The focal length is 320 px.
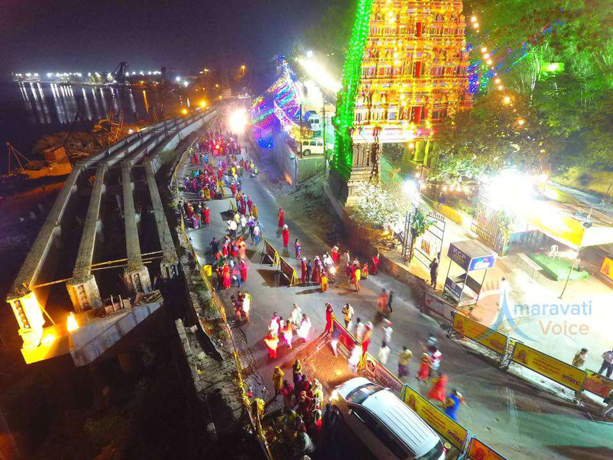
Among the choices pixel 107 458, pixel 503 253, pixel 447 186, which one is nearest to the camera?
pixel 107 458

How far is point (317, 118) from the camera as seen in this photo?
3098 centimetres

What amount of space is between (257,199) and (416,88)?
44.6 feet

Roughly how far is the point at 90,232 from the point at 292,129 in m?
22.1

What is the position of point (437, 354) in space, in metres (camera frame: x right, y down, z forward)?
(3.90, 3.71, 9.66)

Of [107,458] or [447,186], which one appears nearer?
[107,458]

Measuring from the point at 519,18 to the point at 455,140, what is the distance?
957 cm

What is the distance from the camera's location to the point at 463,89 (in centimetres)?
1995

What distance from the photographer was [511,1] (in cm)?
1995

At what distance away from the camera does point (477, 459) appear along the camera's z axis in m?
7.14

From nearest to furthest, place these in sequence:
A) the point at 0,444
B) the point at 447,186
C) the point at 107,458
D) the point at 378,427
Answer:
1. the point at 378,427
2. the point at 107,458
3. the point at 0,444
4. the point at 447,186

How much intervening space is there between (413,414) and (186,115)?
53178mm

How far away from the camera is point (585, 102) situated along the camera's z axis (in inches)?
687

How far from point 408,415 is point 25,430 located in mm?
13216

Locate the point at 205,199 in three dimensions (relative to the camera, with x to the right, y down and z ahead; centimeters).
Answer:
(-726, -222, 2331)

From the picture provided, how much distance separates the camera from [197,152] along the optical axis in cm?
3328

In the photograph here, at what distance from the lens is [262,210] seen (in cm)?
2369

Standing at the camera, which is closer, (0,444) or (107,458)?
(107,458)

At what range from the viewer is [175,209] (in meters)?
18.5

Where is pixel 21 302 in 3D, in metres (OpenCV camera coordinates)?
(-8.12, 2.06, 9.25)

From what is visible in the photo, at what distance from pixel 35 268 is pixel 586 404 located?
17672 millimetres

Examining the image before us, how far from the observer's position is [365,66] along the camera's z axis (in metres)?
18.9
